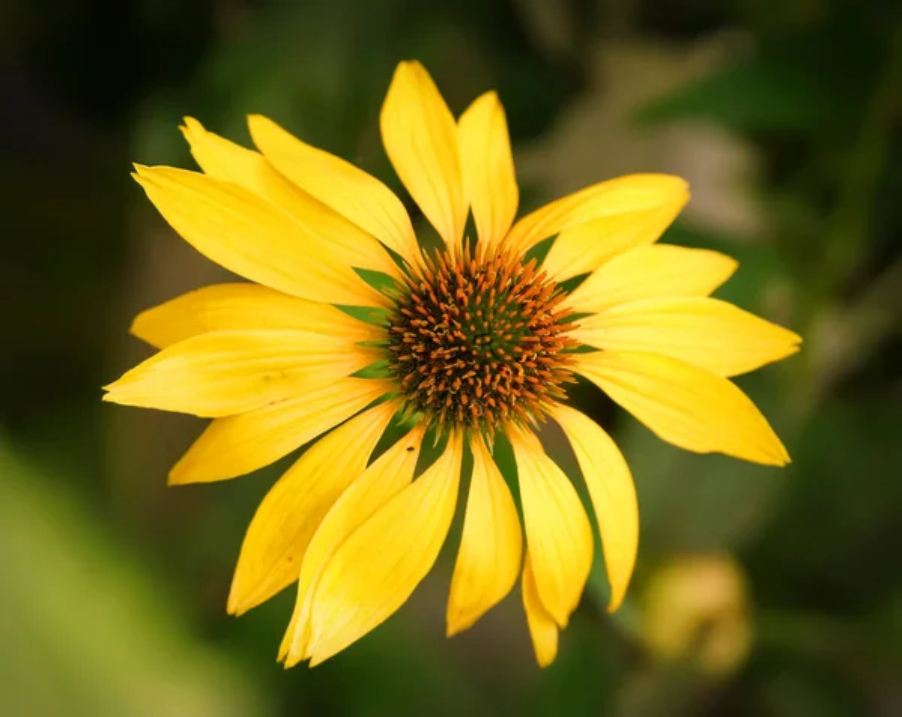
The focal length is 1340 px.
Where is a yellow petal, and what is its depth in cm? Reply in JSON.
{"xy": [236, 370], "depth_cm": 19.3}
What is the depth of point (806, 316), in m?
0.313
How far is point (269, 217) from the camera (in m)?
0.193
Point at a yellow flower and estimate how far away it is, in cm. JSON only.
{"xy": [436, 363], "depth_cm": 21.2}
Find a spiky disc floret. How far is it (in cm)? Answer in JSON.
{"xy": [478, 340], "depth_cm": 21.5}
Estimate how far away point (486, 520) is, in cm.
20.5
